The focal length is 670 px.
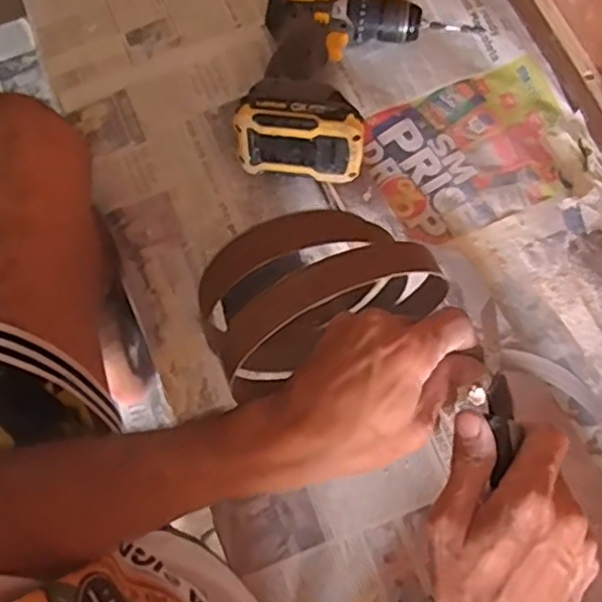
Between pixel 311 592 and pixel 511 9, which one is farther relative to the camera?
pixel 511 9

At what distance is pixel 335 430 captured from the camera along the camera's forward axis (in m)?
0.353

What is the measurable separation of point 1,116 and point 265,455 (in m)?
0.309

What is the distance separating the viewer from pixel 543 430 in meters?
0.380

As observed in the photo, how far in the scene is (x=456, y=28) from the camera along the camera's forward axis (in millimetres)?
716

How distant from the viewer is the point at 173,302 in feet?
2.154

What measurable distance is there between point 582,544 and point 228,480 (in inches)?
7.67

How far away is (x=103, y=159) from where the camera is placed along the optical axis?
701 millimetres

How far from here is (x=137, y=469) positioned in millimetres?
358

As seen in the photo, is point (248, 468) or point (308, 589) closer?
point (248, 468)

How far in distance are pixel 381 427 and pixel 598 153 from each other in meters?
0.467

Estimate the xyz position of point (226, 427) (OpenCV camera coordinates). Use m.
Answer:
(-0.041, 0.071, 0.373)

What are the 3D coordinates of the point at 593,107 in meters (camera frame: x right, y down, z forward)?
(0.298, -0.197, 0.674)

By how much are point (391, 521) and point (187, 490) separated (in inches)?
10.98

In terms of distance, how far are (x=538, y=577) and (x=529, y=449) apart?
67 millimetres

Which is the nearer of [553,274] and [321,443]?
[321,443]

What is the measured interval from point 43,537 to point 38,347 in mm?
162

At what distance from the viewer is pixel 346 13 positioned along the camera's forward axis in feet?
2.261

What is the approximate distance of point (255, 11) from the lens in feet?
2.482

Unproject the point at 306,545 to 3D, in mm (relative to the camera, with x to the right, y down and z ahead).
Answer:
(5, 215, 582)

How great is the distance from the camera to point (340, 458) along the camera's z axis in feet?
1.167

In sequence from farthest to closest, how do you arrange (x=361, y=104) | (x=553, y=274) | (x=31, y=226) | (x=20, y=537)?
1. (x=361, y=104)
2. (x=553, y=274)
3. (x=31, y=226)
4. (x=20, y=537)

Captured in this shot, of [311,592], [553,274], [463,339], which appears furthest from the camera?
[553,274]
